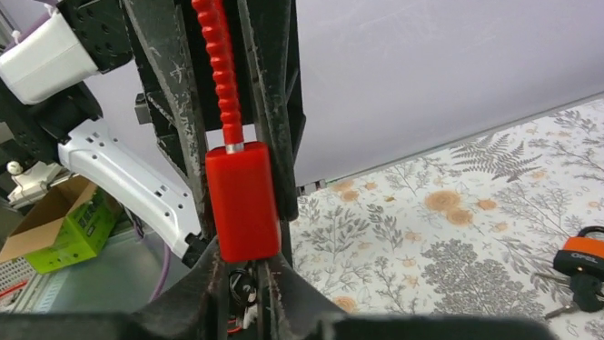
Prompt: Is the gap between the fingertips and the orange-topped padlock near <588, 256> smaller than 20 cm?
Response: no

